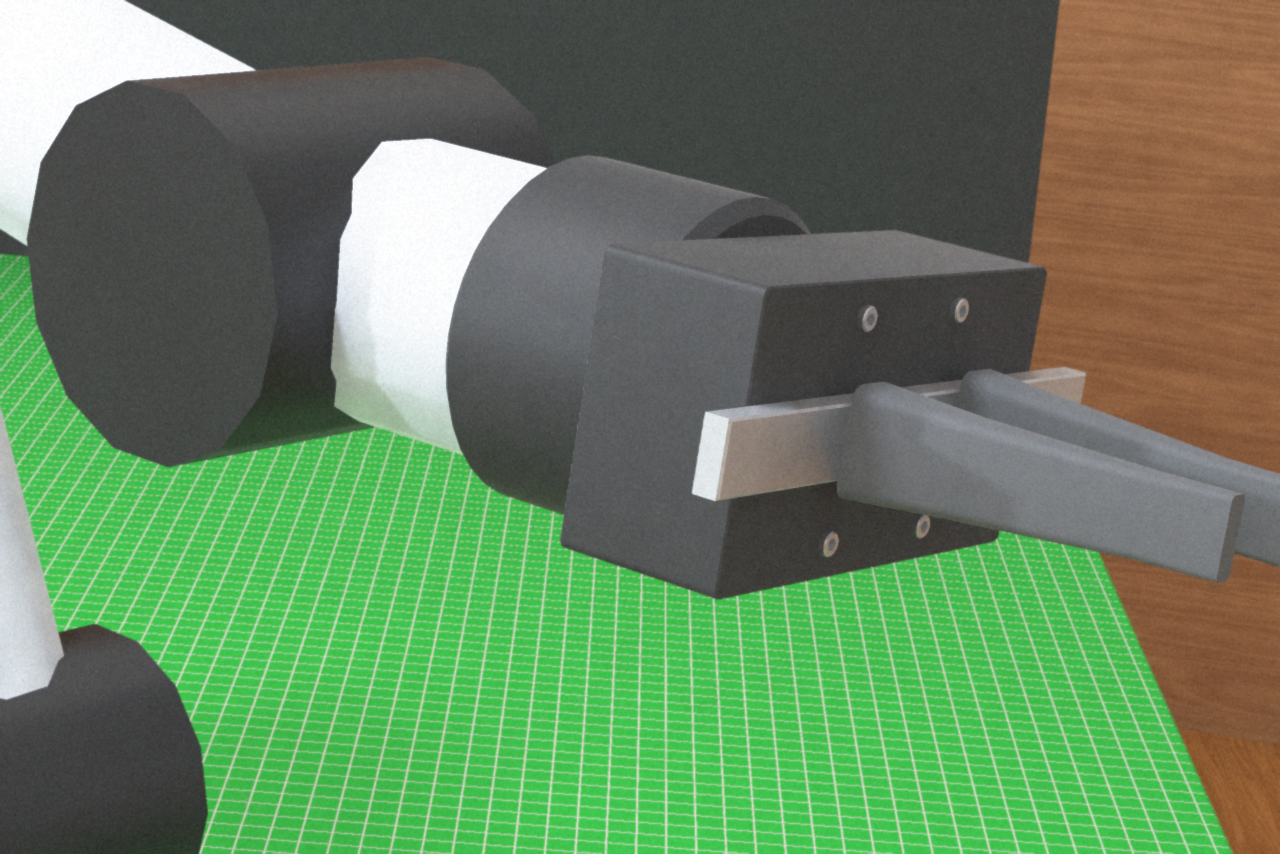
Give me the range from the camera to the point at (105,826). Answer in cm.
82.4 cm
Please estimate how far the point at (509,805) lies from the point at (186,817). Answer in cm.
38.0 cm
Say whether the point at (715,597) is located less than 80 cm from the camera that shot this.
yes
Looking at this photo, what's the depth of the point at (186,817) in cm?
84.4 cm
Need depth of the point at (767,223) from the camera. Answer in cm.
62.6 cm
